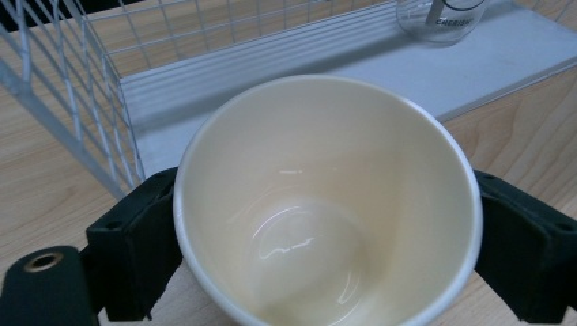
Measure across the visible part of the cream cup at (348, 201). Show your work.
Physical span ≈ 7.7 cm
Edges: (174, 201), (479, 201)
Apparent span = 479 - 174 = 305 px
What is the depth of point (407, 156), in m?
0.095
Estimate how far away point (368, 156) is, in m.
0.108
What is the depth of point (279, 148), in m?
0.108
